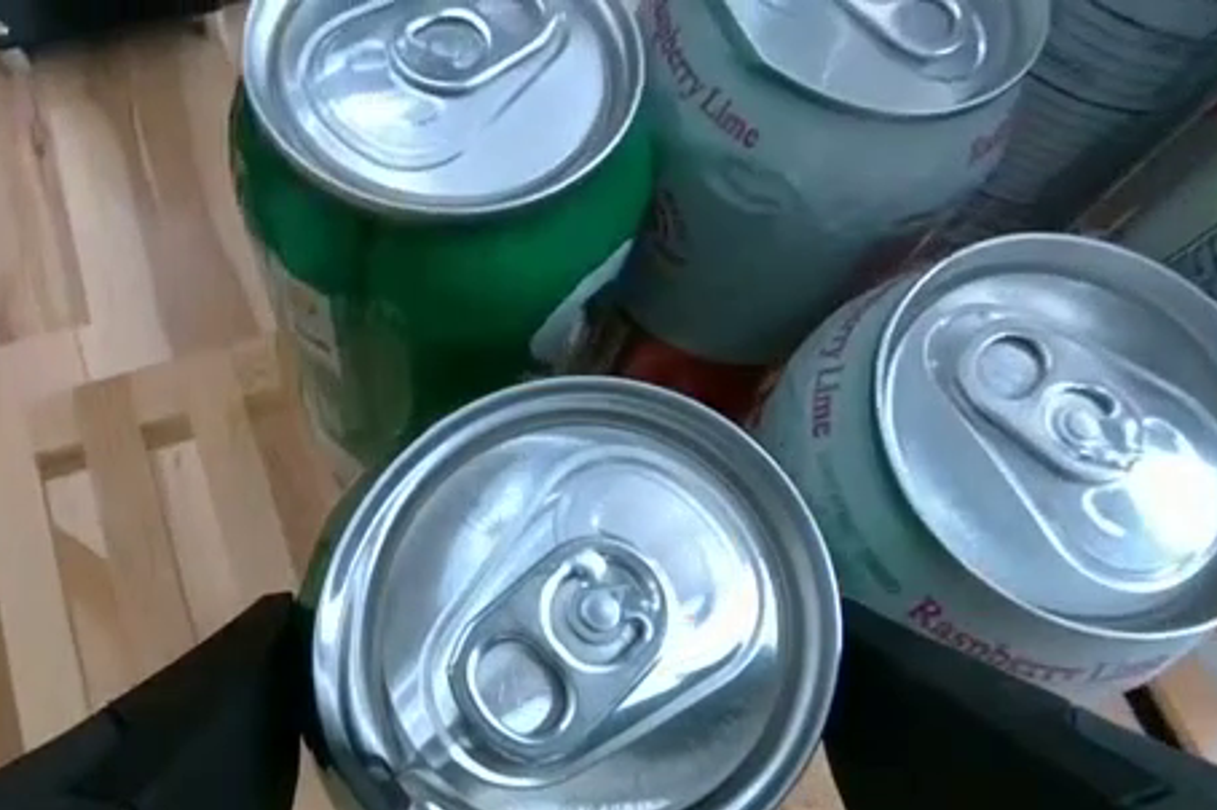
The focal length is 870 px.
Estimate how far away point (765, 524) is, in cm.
9.3
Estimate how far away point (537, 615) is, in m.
0.09
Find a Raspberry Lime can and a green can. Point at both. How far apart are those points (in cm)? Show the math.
Raspberry Lime can: pixel (1060, 484), depth ~ 10.3 cm
Green can: pixel (558, 631), depth ~ 8.6 cm
Offset across the image ~ 6.3 cm
Depth offset = 10.3 - 8.6 = 1.7 cm
Total distance = sqrt(offset across the image**2 + depth offset**2) = sqrt(6.3**2 + 1.7**2) = 6.5 cm
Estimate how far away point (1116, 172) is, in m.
0.16
